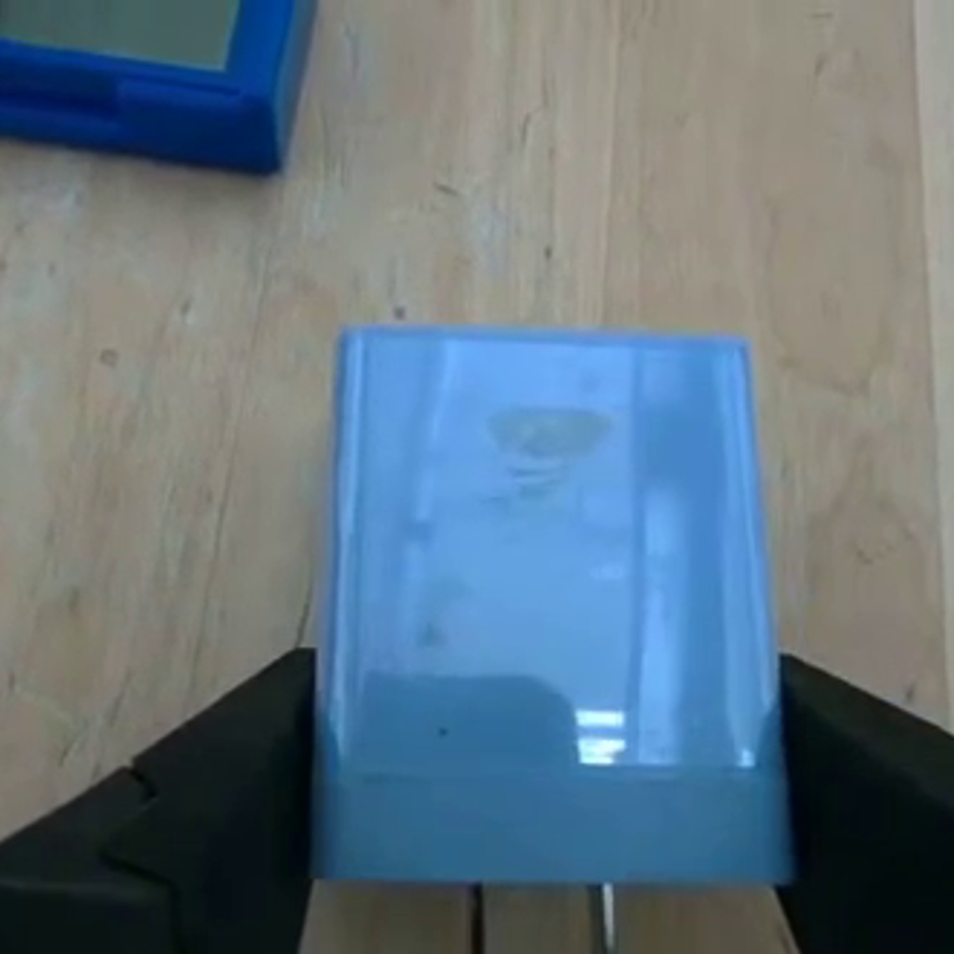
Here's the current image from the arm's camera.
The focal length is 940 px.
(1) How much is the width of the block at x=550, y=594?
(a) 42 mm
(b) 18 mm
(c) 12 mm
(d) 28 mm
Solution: a
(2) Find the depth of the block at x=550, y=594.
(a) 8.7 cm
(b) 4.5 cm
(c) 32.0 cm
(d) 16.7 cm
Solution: a
